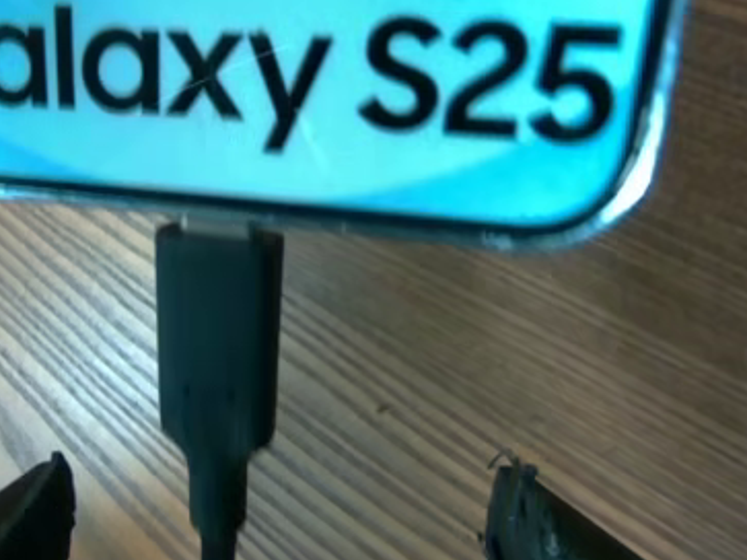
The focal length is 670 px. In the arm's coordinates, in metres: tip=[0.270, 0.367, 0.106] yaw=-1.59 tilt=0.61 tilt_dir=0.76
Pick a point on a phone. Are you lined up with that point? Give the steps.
Phone: at (350, 56)
Where the gripper would land if lowered straight down: (452, 367)
Gap right in the picture ≈ 0.023 m, ignoring height (the point only appears left of the landing spot because of the viewpoint)
Gap up in the picture ≈ 0.050 m
Picture right, in the arm's axes = (cos(yaw), sin(yaw)) = (cos(-1.59), sin(-1.59)) = (-0.019, -1.000)
Picture up, in the arm's axes = (-sin(yaw), cos(yaw)) = (1.000, -0.019)
Move = gap right × picture right + gap up × picture up = 0.023 × (-0.019, -1.000) + 0.050 × (1.000, -0.019) = (0.050, -0.024) m
Goal = tip + move = (0.270, 0.367) + (0.050, -0.024) = (0.320, 0.343) m
Length of the move = √(0.050² + (-0.024)²) = 0.055 m
Lined up (within 0.02 m)? 0.055 ≥ 0.02, so no
